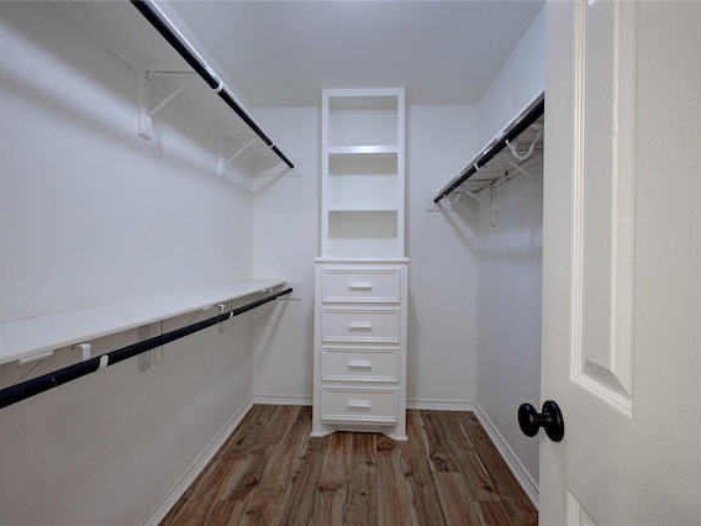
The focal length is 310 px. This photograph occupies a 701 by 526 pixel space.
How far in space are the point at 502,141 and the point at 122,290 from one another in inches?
57.3

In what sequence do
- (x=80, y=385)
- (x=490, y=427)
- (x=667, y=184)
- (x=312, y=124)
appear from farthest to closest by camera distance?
1. (x=312, y=124)
2. (x=490, y=427)
3. (x=80, y=385)
4. (x=667, y=184)

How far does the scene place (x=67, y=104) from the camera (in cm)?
90

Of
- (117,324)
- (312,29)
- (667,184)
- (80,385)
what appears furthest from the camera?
(312,29)

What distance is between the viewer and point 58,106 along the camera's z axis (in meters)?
0.88

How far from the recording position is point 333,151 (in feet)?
6.81

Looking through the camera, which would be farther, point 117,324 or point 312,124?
point 312,124

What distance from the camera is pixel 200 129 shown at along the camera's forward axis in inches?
63.2

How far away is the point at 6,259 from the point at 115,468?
30.8 inches

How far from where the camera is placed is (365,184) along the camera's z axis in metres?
2.31

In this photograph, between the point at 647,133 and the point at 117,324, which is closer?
the point at 647,133

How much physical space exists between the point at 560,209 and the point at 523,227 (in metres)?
1.18

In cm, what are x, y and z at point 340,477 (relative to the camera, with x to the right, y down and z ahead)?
(-5, 108, 154)

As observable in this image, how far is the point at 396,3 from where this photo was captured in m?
1.39

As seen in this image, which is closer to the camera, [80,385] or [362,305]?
[80,385]

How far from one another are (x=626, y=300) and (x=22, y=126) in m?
1.31

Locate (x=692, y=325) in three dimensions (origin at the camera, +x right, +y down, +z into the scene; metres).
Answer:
(0.33, 0.06, 0.29)

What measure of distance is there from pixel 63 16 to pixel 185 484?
6.04 ft

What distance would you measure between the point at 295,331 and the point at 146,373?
1.20m

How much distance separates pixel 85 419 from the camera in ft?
3.11

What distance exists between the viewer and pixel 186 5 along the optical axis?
1.42m

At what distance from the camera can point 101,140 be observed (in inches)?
39.8

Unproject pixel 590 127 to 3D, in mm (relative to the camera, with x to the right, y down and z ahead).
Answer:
(339, -191, 432)
